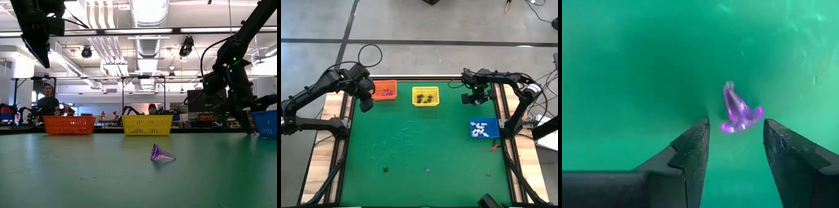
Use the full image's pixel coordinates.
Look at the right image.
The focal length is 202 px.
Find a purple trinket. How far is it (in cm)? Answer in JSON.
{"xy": [739, 109], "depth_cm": 10.9}
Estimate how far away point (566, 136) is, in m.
0.10
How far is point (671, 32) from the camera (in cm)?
8.6
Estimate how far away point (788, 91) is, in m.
0.11
